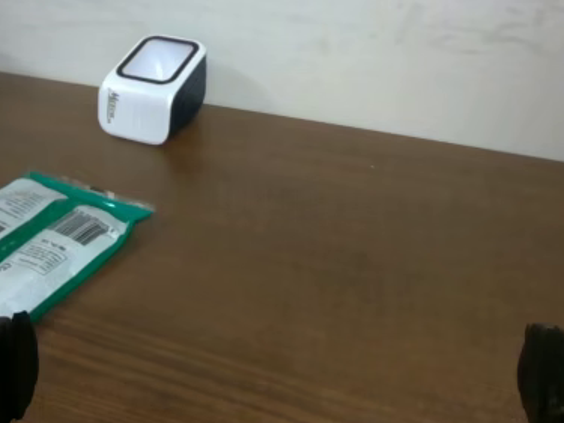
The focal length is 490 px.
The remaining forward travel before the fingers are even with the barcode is 24.9 cm.
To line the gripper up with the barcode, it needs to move 14.3 cm to the left.
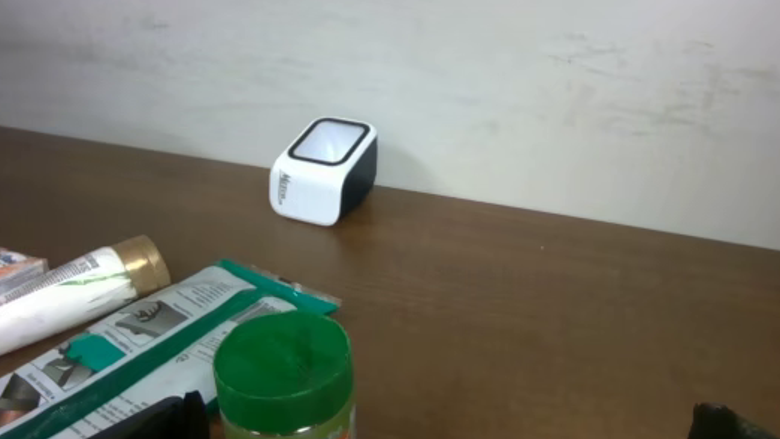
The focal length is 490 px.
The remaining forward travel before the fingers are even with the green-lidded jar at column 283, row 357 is 11.9 cm.
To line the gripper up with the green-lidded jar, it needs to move 7.5 cm to the left.
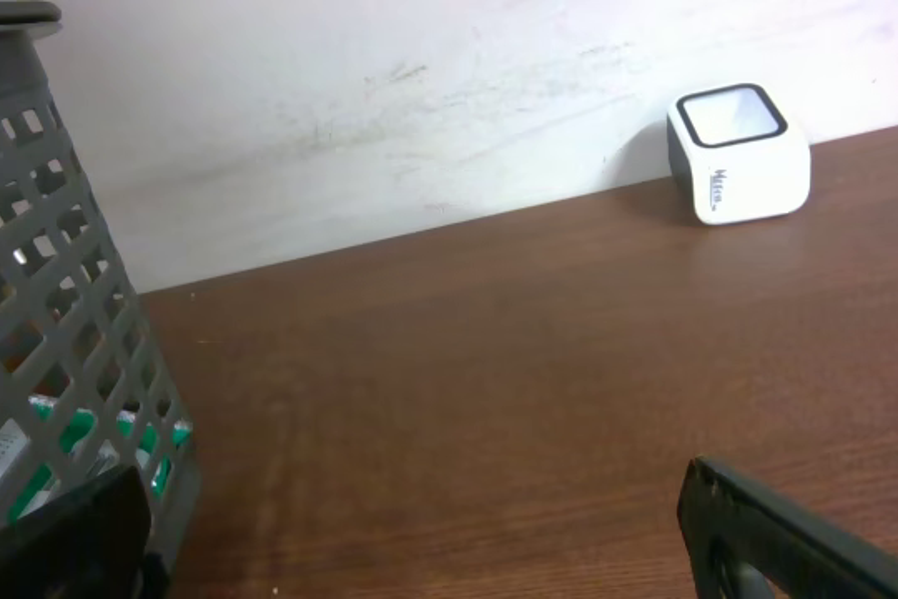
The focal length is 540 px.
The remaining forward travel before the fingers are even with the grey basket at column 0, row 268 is 12.5 cm.
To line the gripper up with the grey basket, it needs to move 16.5 cm to the left.
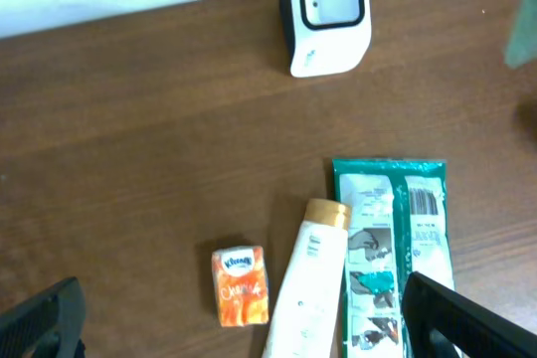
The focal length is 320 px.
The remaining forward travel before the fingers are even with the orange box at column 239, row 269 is 19.0 cm.
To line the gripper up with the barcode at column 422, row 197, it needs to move 20.7 cm to the right.
